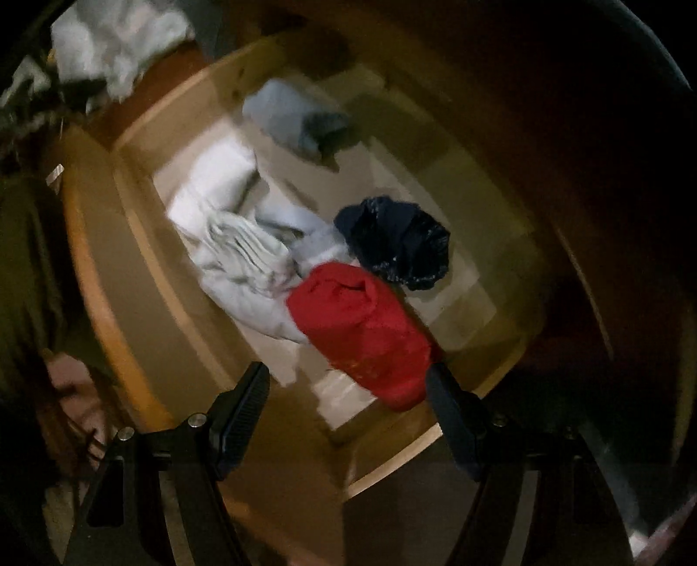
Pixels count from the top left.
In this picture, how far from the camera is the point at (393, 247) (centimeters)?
Looks like 17.7 cm.
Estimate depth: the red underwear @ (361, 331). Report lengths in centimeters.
The depth is 14.7 cm.
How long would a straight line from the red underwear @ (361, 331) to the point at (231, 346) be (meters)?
They're about 0.100 m apart.
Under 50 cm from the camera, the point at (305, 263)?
Yes.
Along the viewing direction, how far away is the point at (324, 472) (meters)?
It's 0.158 m away.
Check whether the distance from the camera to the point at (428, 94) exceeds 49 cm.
No.
